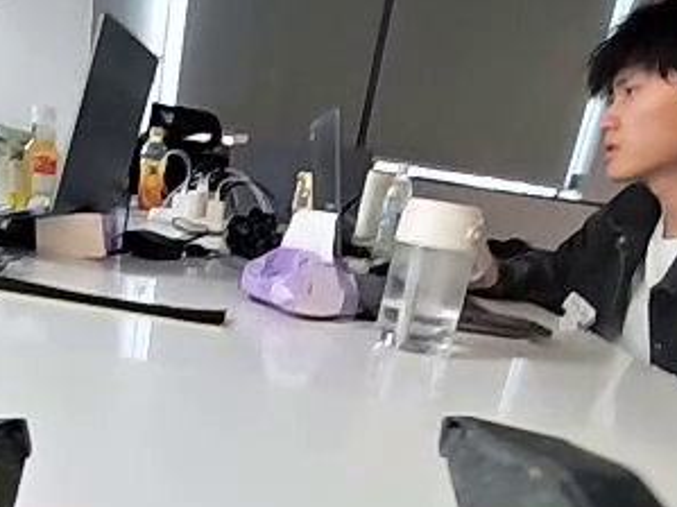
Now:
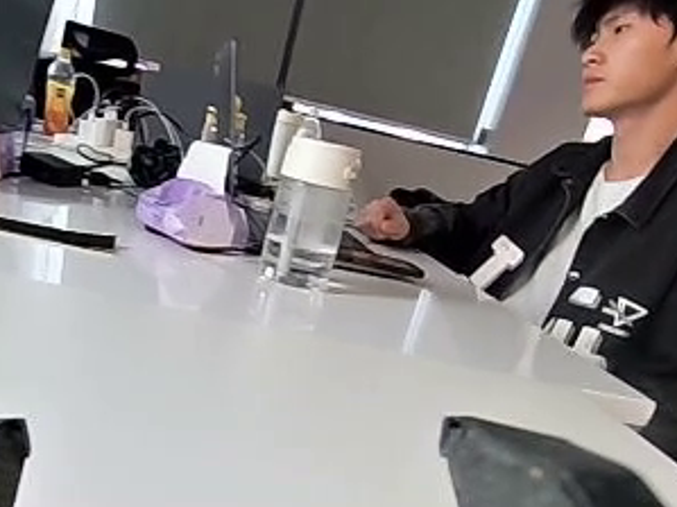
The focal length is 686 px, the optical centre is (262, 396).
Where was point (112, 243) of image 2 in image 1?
[222, 317]
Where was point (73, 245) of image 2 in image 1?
[185, 321]
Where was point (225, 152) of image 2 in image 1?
[331, 219]
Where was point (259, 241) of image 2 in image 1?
[370, 306]
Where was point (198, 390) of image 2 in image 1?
[344, 482]
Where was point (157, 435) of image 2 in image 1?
out of view
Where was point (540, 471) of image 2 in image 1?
on the gripper
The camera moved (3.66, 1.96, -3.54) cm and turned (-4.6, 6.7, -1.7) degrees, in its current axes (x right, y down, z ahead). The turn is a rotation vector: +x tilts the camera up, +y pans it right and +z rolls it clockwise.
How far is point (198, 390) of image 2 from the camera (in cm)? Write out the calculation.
In image 1: (344, 482)
Lens distortion: small
With the camera's turn undone = (344, 482) rotated by (4.6, -6.7, 1.7) degrees = (261, 427)
Disparity in x = 261 − 198 = 63 px
Pixels from centre = 261 − 262 = -1 px
Depth = (focal length × move right − pixels from centre × move ahead) / disparity = (686 × 3.66 − (-1) × (-3.54)) / 63 = (2510.76 − 3.54) / 63 = 2507.22 / 63 = 39.8 cm
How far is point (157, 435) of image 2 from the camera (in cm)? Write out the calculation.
In image 1: out of view, so can't triangulate
Estimated depth ≈ 33.3 cm
